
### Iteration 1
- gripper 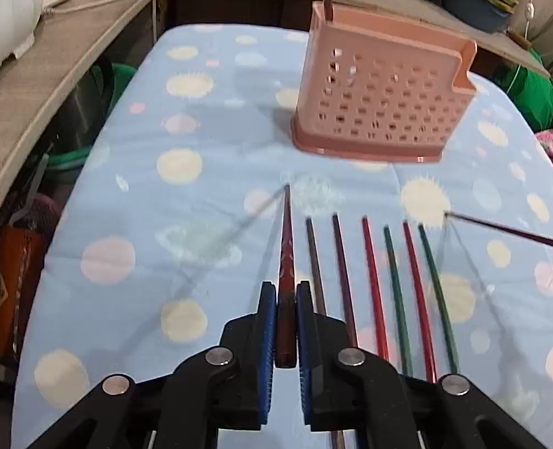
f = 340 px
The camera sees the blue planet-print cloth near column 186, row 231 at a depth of 11.1 inches.

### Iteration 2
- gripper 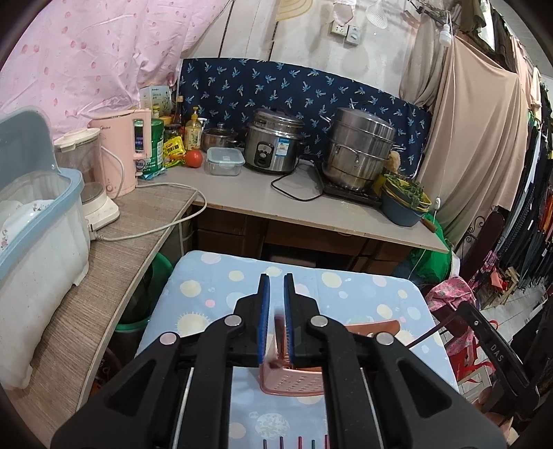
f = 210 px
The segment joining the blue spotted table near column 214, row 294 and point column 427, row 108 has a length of 56.4 inches.

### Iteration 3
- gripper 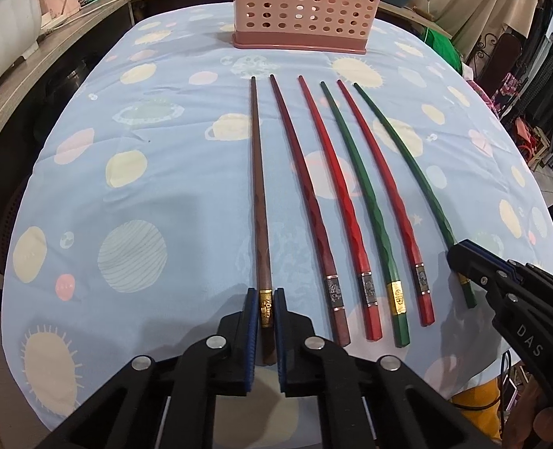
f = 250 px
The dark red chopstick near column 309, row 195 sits 6.2 inches from the camera.
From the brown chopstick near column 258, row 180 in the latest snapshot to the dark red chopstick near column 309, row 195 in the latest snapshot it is 1.3 inches.
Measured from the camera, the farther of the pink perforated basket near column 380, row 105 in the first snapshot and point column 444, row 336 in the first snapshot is the pink perforated basket near column 380, row 105 in the first snapshot.
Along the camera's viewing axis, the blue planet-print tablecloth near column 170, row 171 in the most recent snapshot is 6.2 inches out.
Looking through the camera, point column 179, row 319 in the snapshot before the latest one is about 13.6 inches away.
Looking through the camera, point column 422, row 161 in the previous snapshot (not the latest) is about 38.8 inches away.
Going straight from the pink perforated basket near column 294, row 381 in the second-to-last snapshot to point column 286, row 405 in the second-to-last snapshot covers 3.7 inches.
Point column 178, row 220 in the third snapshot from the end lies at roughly 11.3 inches from the camera.
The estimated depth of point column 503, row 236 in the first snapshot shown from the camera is 12.8 inches.
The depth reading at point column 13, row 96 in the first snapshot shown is 10.1 inches.
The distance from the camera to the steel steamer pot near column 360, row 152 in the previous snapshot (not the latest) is 29.2 inches.
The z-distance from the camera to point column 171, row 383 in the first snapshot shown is 2.5 inches.
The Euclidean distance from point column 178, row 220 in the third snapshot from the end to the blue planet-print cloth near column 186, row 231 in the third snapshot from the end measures 0.5 inches.
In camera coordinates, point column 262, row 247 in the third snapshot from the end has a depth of 11.2 inches.
